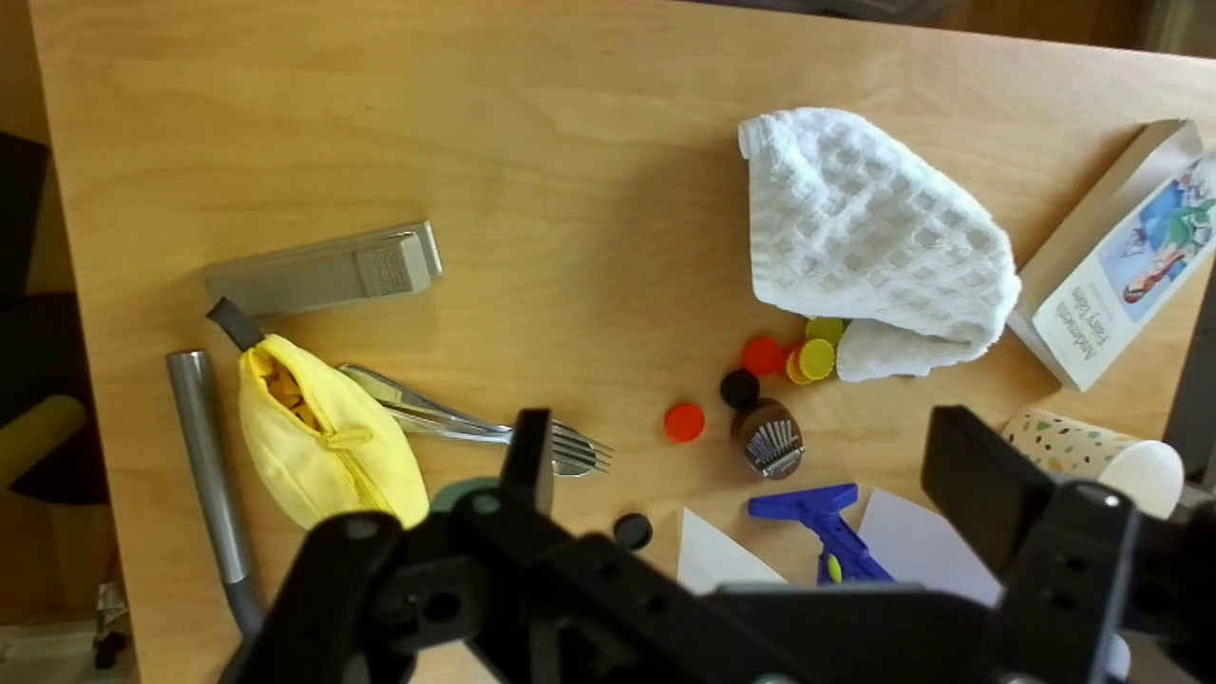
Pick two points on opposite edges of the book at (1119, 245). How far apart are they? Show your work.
Real size ≈ 11.5 cm
Edges: (1075, 207), (1173, 292)
Size in pixels = √((1173 − 1075)² + (292 − 207)²) = 130 px
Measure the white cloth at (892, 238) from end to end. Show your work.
Real size ≈ 15.9 cm
Edges: (752, 252), (999, 228)
Size in pixels = √((999 − 752)² + (252 − 228)²) = 248 px
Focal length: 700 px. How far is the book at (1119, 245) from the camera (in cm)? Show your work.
Distance from the camera = focal length × real size / size in pixels = 700 × 11.5 / 130 = 61.9 cm
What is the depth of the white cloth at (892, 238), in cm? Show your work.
Distance from the camera = focal length × real size / size in pixels = 700 × 15.9 / 248 = 44.9 cm
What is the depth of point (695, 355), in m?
0.552
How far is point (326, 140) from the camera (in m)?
0.443
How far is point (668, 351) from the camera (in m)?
0.544
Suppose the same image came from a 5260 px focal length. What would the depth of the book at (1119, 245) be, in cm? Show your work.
Distance from the camera = focal length × real size / size in pixels = 5260 × 11.5 / 130 = 465.3 cm
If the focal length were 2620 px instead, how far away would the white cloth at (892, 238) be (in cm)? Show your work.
Distance from the camera = focal length × real size / size in pixels = 2620 × 15.9 / 248 = 168.0 cm
